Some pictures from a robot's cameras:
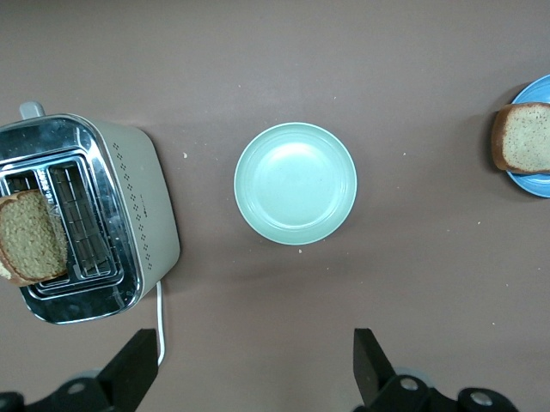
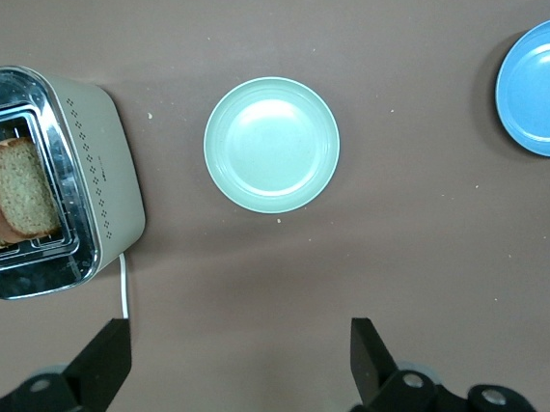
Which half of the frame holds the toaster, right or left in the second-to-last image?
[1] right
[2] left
2
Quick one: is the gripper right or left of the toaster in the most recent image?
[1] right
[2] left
1
